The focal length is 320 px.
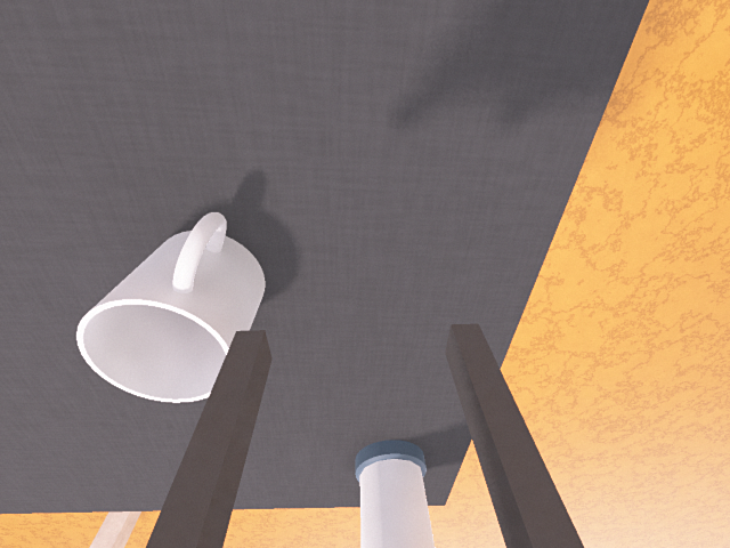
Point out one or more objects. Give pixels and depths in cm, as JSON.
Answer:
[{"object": "mug", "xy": [168, 338], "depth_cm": 24.1}]

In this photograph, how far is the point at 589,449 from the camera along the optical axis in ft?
6.252

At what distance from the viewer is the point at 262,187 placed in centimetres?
22.0

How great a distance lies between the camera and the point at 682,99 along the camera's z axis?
0.902 meters

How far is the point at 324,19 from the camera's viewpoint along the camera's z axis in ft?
0.565

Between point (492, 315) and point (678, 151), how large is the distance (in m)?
1.168

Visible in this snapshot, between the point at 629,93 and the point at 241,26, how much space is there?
3.734 feet

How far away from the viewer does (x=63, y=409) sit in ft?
1.115

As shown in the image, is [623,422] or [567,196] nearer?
[567,196]

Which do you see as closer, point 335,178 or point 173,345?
point 335,178

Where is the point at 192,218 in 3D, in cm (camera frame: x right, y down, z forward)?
(-12.5, -4.0, 23.0)

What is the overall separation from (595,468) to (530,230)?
101.66 inches

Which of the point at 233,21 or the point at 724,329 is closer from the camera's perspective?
the point at 233,21

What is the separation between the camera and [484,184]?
224 mm

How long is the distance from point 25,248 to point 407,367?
32.9 centimetres

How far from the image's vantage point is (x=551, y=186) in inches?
8.93

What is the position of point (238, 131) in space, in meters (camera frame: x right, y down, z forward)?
(-0.079, -0.089, 0.200)

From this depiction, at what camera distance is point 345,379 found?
33.0 cm
